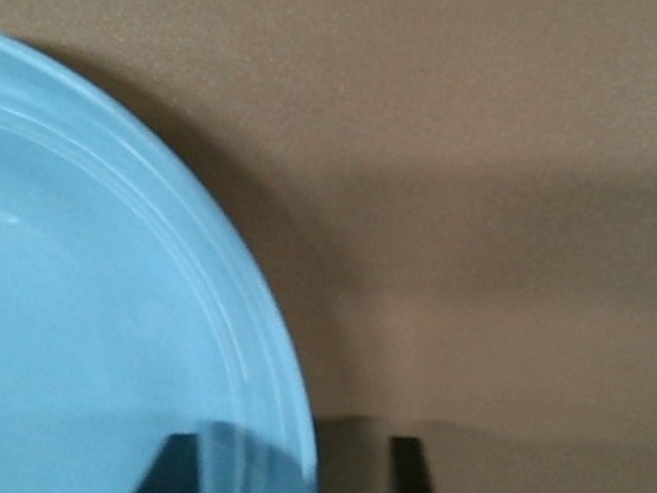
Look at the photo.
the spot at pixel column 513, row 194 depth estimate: 157 millimetres
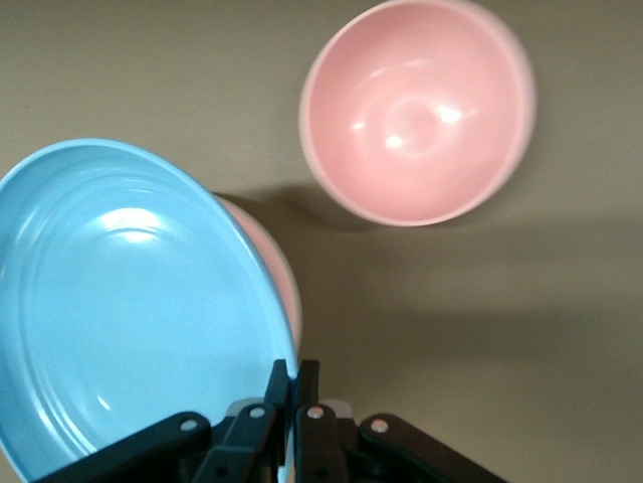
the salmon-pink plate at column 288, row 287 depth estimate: 289 millimetres
